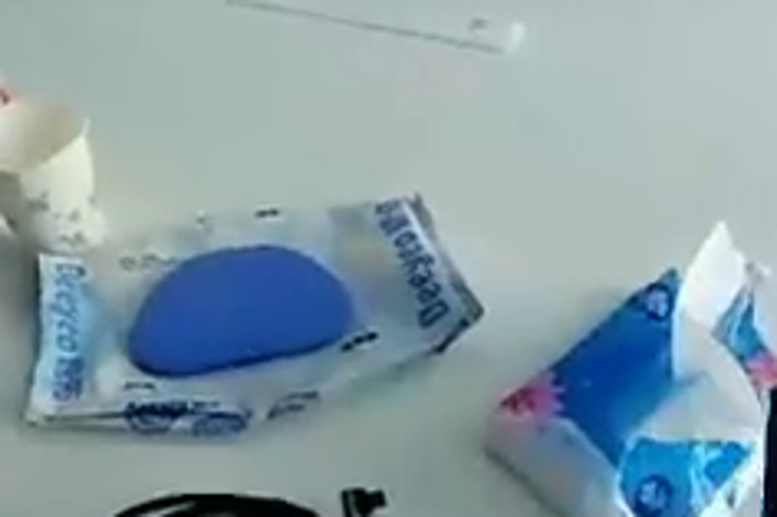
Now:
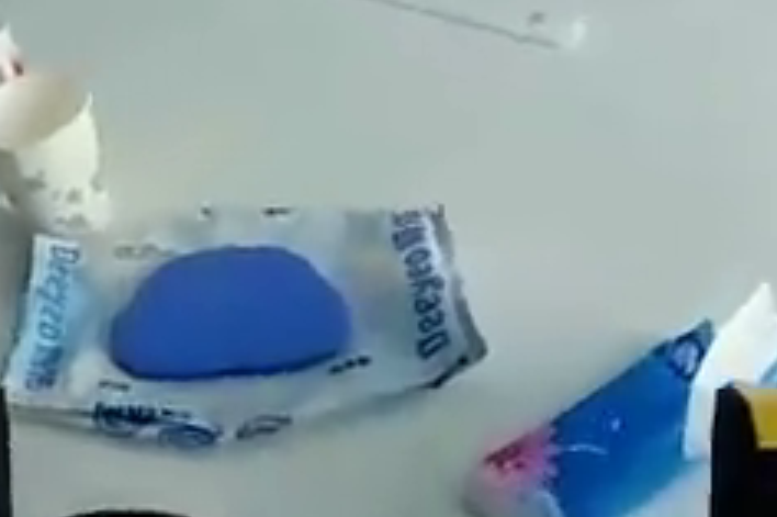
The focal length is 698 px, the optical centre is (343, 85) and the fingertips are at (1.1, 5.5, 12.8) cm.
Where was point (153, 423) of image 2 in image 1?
[185, 415]
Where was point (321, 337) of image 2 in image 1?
[328, 320]
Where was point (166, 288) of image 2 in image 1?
[174, 292]
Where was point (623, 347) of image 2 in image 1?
[599, 301]
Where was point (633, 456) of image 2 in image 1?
[630, 382]
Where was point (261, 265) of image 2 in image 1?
[261, 262]
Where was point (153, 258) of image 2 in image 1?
[155, 267]
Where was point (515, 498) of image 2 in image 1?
[535, 432]
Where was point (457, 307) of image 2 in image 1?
[451, 279]
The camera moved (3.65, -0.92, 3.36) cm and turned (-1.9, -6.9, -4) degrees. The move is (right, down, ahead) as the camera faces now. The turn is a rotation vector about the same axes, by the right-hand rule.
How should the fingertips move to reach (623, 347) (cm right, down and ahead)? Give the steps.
In image 1: (599, 301)
Lens distortion: too large to triangulate
Depth ~ 30.1 cm
Right of the camera ~ 13.6 cm
Down from the camera ~ 12.7 cm
From the fingertips = (right, down, depth) - fingertips = (13.6, 12.7, 30.1) - (1.1, 5.5, 12.8) = (12.5, 7.2, 17.3) cm
If I closed now, would that point be between the fingertips? no
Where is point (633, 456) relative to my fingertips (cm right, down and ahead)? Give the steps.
In image 1: (630, 382)
Lens distortion: too large to triangulate
Depth ~ 21.5 cm
Right of the camera ~ 10.7 cm
Down from the camera ~ 13.7 cm
From the fingertips = (right, down, depth) - fingertips = (10.7, 13.7, 21.5) - (1.1, 5.5, 12.8) = (9.6, 8.2, 8.7) cm
If I closed now, would that point be between the fingertips? no
